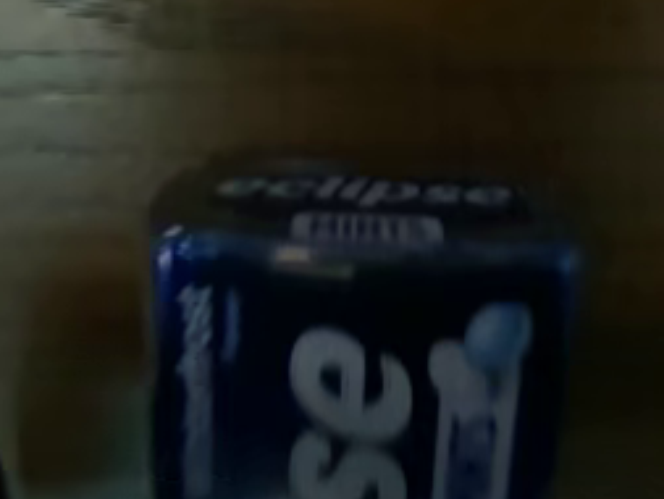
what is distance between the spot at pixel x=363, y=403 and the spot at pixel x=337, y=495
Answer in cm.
1.0 centimeters.
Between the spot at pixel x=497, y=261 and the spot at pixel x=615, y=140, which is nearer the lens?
The spot at pixel x=497, y=261.
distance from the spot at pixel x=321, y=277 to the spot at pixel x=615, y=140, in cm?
4.0 centimeters.
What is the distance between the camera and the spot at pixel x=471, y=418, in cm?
7.6 centimeters.
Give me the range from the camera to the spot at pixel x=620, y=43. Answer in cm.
8.8 centimeters.
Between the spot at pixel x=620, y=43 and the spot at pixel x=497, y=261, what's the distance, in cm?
3.3 centimeters.
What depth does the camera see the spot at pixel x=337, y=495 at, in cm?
7.9 centimeters.
